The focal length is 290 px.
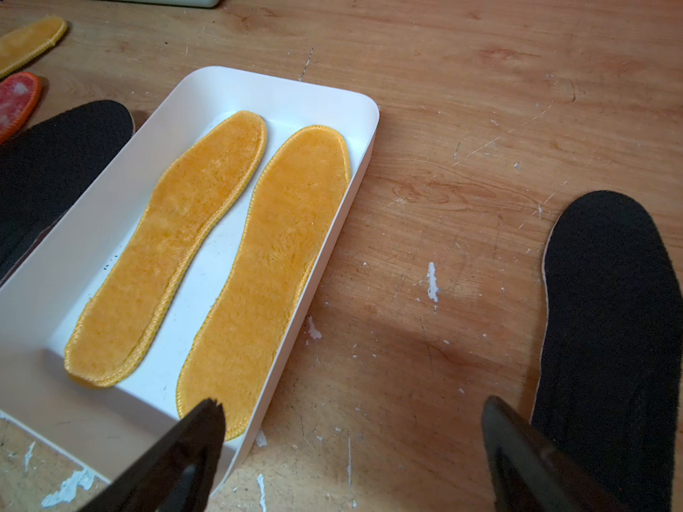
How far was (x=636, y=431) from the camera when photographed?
6.05 inches

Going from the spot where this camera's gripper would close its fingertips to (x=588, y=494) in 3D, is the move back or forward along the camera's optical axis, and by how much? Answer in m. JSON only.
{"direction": "back", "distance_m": 0.038}

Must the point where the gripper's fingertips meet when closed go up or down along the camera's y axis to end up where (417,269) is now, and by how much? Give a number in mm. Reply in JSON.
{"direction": "up", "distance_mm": 39}

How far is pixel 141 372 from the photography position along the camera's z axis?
0.198 meters

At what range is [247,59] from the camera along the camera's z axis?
1.122ft

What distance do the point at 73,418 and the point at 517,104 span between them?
40.7 centimetres

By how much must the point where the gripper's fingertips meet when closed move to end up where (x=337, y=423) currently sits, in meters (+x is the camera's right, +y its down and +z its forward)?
(-0.005, 0.045, 0.079)

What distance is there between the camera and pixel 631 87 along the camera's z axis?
264 mm

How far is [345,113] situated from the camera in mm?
249

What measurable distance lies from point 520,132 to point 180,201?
30.4 centimetres

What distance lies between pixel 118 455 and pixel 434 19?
0.472 metres

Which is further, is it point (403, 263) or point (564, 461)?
point (403, 263)

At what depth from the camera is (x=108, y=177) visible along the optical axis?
0.227m

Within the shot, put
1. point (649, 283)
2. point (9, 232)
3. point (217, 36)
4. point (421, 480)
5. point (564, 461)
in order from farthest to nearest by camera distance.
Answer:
point (217, 36) > point (9, 232) > point (649, 283) > point (421, 480) > point (564, 461)

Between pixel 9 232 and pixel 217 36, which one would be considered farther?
pixel 217 36

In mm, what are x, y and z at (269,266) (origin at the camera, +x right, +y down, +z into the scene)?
(-51, 7, 210)

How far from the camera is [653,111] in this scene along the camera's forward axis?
0.249 metres

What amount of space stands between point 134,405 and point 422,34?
1.403 feet

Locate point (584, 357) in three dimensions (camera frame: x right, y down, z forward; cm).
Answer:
(14.8, 5.7, 17.1)

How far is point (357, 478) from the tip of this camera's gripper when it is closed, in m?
0.095

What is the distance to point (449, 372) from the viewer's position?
18.0cm

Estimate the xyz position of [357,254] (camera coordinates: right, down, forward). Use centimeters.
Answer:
(1.3, -0.1, 21.9)

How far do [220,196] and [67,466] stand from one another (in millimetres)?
188

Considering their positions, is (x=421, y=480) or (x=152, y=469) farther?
(x=421, y=480)

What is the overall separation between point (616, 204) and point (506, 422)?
0.219m

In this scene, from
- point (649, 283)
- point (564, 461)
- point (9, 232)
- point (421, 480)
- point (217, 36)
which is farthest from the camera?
point (217, 36)

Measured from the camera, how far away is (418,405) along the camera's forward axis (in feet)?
0.572
